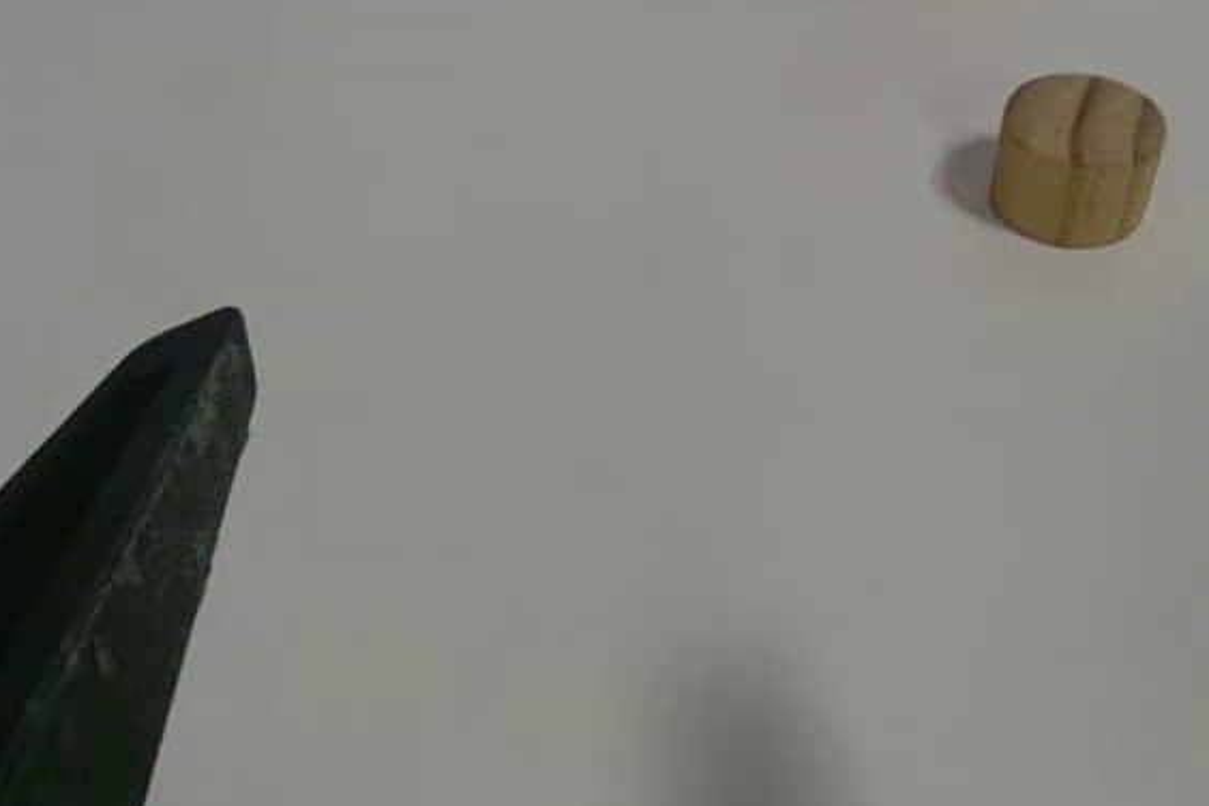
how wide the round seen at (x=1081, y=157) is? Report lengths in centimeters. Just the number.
3.1
